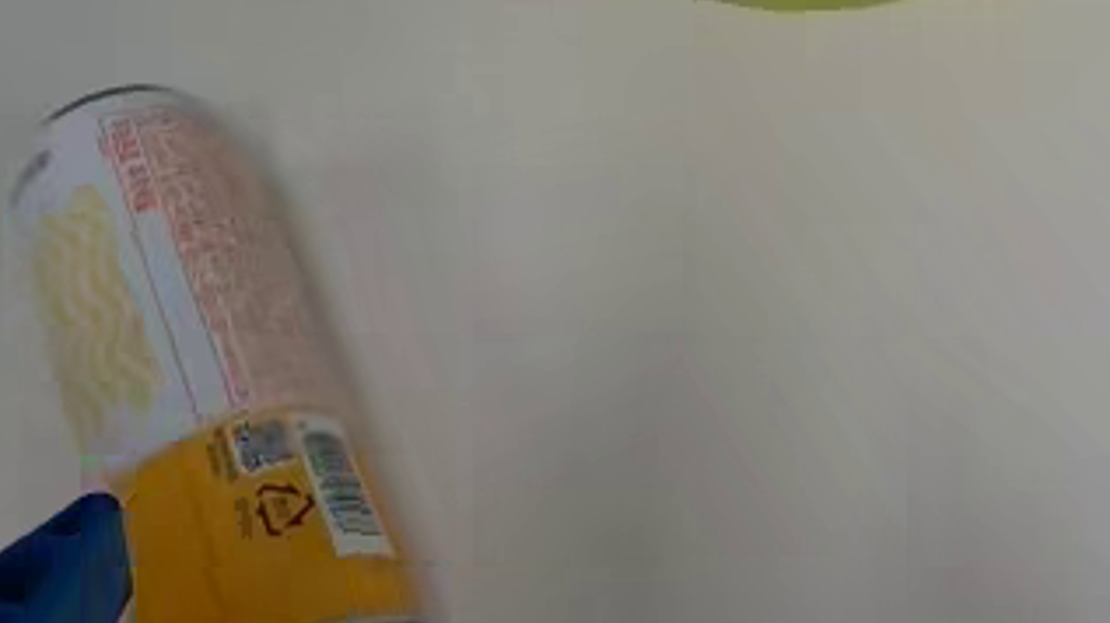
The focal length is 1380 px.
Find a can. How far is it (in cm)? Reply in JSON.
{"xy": [183, 334], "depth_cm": 26.4}
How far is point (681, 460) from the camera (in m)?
0.305
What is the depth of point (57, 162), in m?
0.288
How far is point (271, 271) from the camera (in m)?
0.286
